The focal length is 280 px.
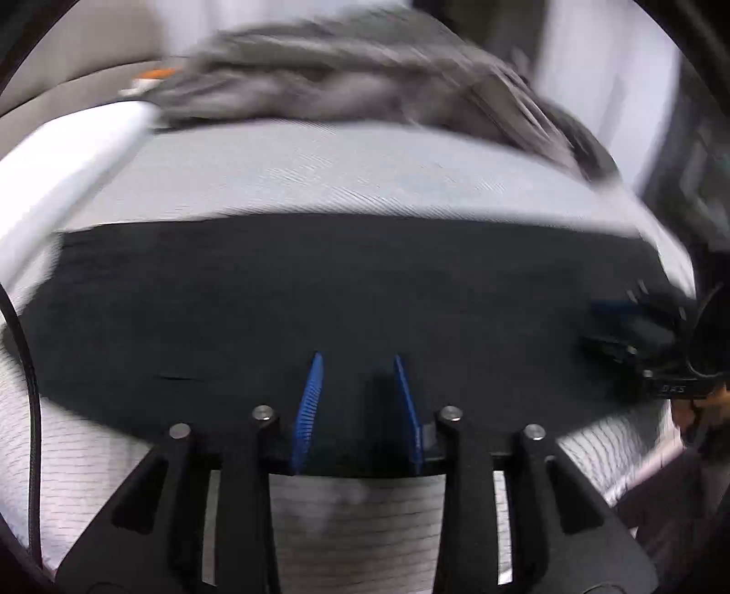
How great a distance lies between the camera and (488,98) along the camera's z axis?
0.58 m

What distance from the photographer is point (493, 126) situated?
632 millimetres

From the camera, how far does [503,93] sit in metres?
0.56

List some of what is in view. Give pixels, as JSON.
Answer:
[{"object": "black pants", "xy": [319, 297]}, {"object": "striped white bed", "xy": [319, 169]}]

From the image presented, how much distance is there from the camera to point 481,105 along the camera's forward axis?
59.9 cm

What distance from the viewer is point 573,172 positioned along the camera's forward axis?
0.71 metres
